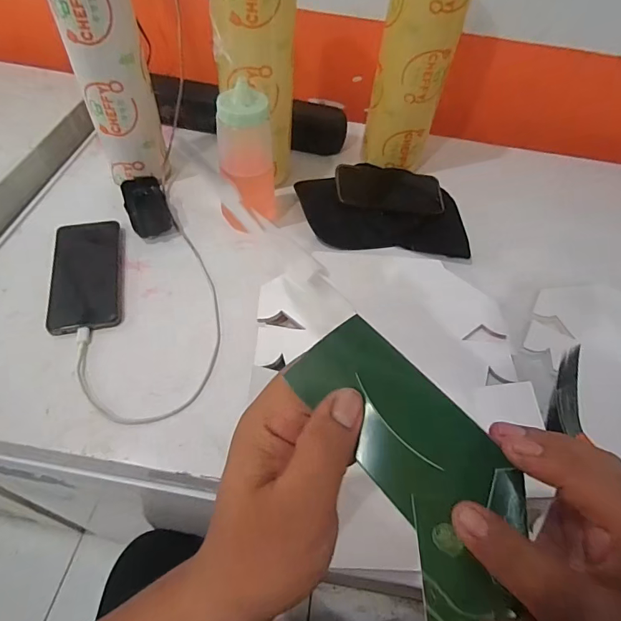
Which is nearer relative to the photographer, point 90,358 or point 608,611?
point 608,611

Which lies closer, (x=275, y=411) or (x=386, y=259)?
(x=275, y=411)

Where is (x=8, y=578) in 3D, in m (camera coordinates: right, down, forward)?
(-0.724, 0.644, 0.999)

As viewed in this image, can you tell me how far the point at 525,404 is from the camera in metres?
0.410

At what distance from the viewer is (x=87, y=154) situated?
658 mm

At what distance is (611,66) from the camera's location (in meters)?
0.761

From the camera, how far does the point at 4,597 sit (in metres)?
0.978

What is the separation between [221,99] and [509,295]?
1.414 ft

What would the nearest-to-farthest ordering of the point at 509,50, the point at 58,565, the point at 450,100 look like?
the point at 509,50 → the point at 450,100 → the point at 58,565

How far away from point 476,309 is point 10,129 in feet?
2.504

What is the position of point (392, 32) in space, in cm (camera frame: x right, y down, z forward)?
(10.7, -36.3, 54.4)

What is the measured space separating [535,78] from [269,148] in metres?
0.618

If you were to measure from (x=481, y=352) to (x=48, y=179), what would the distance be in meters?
0.665

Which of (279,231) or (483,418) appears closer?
(483,418)

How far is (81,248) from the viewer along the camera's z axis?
0.528 m

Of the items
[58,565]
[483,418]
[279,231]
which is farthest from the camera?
[58,565]

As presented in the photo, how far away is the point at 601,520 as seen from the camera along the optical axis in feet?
0.562

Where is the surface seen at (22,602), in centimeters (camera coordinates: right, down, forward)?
(-67.7, 68.6, 97.8)

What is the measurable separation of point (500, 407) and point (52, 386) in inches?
17.96

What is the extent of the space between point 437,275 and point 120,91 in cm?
44.5

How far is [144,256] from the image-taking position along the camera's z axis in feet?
1.752

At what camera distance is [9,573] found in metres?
1.004

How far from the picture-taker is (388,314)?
19.60 inches
